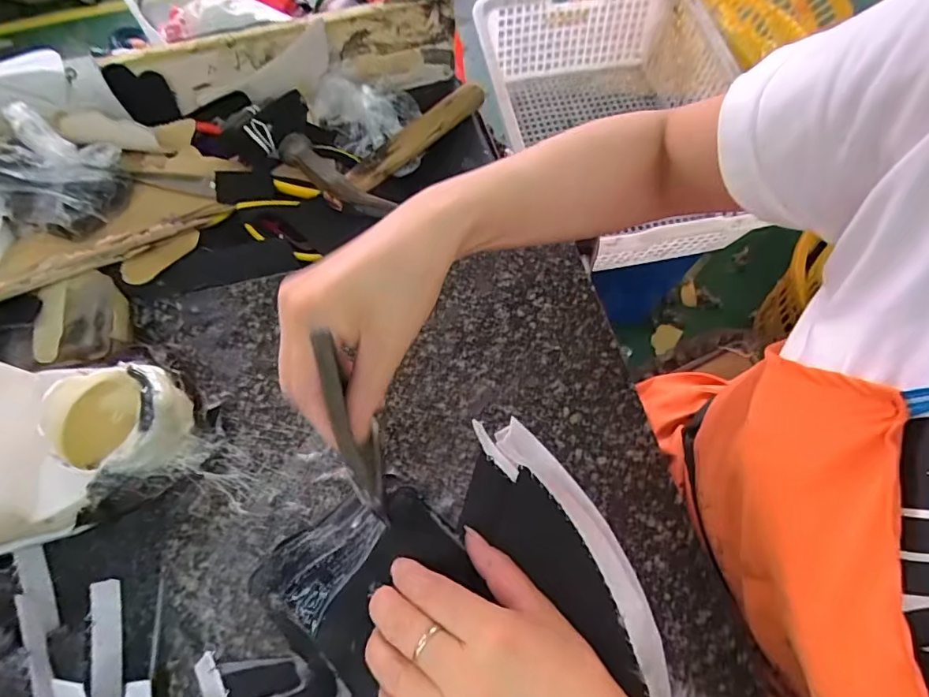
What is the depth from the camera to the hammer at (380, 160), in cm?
46.5
